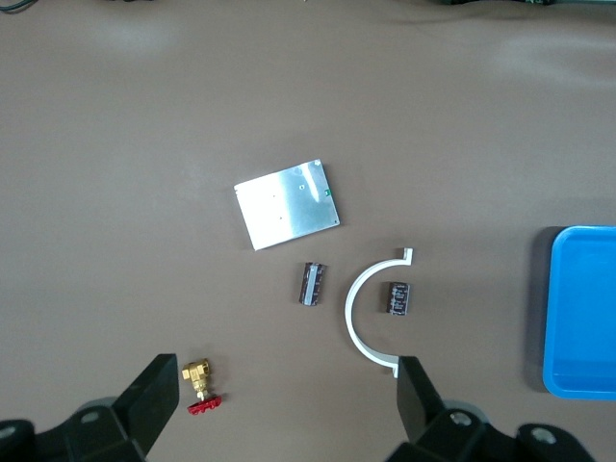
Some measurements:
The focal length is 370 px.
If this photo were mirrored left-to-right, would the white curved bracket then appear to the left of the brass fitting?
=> Yes
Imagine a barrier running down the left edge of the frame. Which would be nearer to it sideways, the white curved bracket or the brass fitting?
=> The brass fitting
